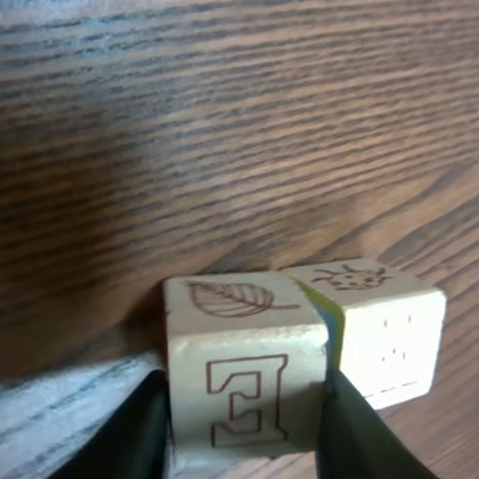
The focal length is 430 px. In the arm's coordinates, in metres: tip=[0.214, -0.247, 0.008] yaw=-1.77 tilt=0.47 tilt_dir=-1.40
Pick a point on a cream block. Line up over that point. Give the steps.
Cream block: at (246, 333)
Going straight down, the gripper lands at: (234, 393)
Offset right in the picture ~ -0.002 m
Offset up in the picture ~ 0.020 m
Picture right, in the arm's axes = (cos(yaw), sin(yaw)) = (cos(-1.77), sin(-1.77)) = (-0.198, -0.980)
Picture up, in the arm's axes = (-sin(yaw), cos(yaw)) = (0.980, -0.198)
Move = offset right * picture right + offset up * picture up = -0.002 * (-0.198, -0.980) + 0.020 * (0.980, -0.198) = (0.020, -0.002) m
New position = tip + move = (0.214, -0.247) + (0.020, -0.002) = (0.234, -0.249) m
Distance to move = sqrt(0.020**2 + (-0.002)**2) = 0.02010 m
Lined up already (within 0.02 m)? 0.02010 >= 0.02, so no
